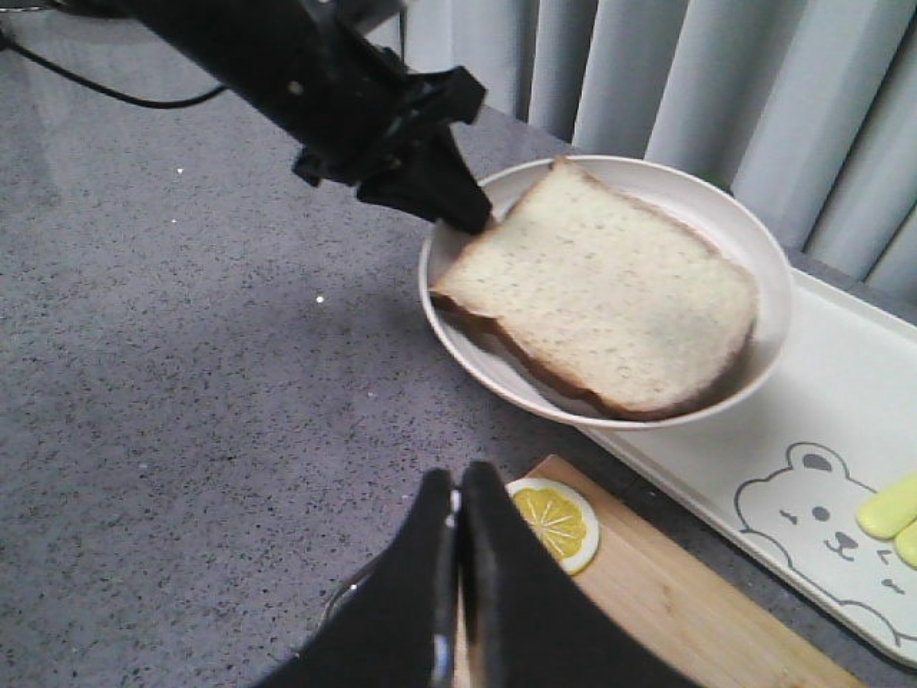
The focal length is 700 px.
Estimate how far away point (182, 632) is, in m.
0.329
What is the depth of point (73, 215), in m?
0.592
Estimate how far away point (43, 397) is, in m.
0.435
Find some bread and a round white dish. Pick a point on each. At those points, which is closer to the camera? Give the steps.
Bread: at (622, 308), depth: about 36.2 cm
Round white dish: at (714, 214), depth: about 41.1 cm
Comparison: 36.2 < 41.1
Answer: bread
